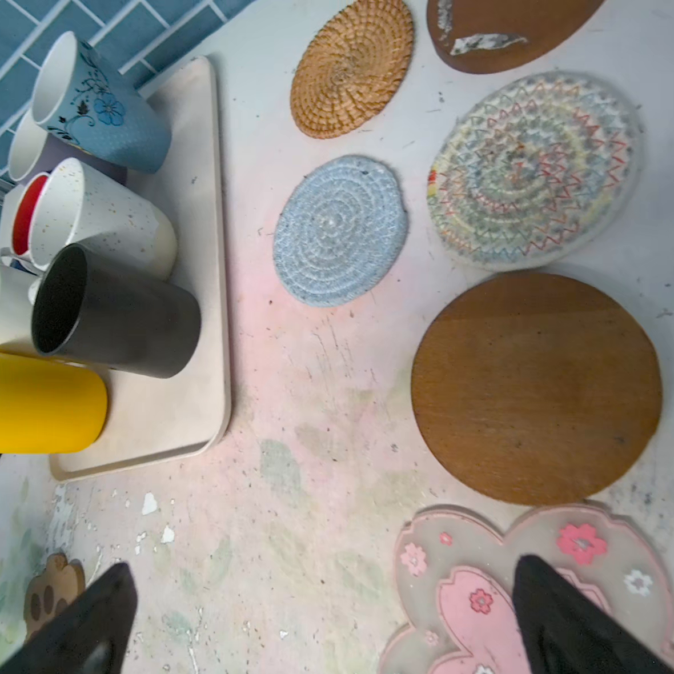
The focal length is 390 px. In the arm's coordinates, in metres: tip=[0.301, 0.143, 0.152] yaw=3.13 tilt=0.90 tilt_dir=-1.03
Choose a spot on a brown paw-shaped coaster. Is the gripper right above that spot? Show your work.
Brown paw-shaped coaster: at (57, 586)
Spot straight below the gripper: (458, 518)
Error right in the picture ≈ -0.391 m
Error up in the picture ≈ -0.080 m
Picture right, in the arm's axes = (cos(yaw), sin(yaw)) = (cos(3.13), sin(3.13)) = (-1.000, 0.012)
Picture up, in the arm's axes = (-sin(yaw), cos(yaw)) = (-0.012, -1.000)
Move = error right × picture right + error up × picture up = -0.391 × (-1.000, 0.012) + (-0.080) × (-0.012, -1.000) = (0.392, 0.075) m
Goal = tip + move = (0.301, 0.143) + (0.392, 0.075) = (0.693, 0.218) m
Length of the move = √(0.392² + 0.075²) = 0.399 m
Lined up (within 0.02 m)? 0.399 ≥ 0.02, so no
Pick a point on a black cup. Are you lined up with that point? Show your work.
Black cup: at (114, 317)
Spot straight below the gripper: (458, 518)
Error right in the picture ≈ -0.203 m
Error up in the picture ≈ 0.122 m
Picture right, in the arm's axes = (cos(yaw), sin(yaw)) = (cos(3.13), sin(3.13)) = (-1.000, 0.012)
Picture up, in the arm's axes = (-sin(yaw), cos(yaw)) = (-0.012, -1.000)
Move = error right × picture right + error up × picture up = -0.203 × (-1.000, 0.012) + 0.122 × (-0.012, -1.000) = (0.202, -0.124) m
Goal = tip + move = (0.301, 0.143) + (0.202, -0.124) = (0.503, 0.019) m
Length of the move = √(0.202² + (-0.124)²) = 0.237 m
Lined up (within 0.02 m)? 0.237 ≥ 0.02, so no
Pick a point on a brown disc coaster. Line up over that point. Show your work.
Brown disc coaster: at (537, 374)
Spot straight below the gripper: (458, 518)
Error right in the picture ≈ 0.047 m
Error up in the picture ≈ 0.067 m
Picture right, in the arm's axes = (cos(yaw), sin(yaw)) = (cos(3.13), sin(3.13)) = (-1.000, 0.012)
Picture up, in the arm's axes = (-sin(yaw), cos(yaw)) = (-0.012, -1.000)
Move = error right × picture right + error up × picture up = 0.047 × (-1.000, 0.012) + 0.067 × (-0.012, -1.000) = (-0.048, -0.066) m
Goal = tip + move = (0.301, 0.143) + (-0.048, -0.066) = (0.253, 0.077) m
Length of the move = √((-0.048)² + (-0.066)²) = 0.082 m
Lined up before the move (within 0.02 m)? 0.082 ≥ 0.02, so no
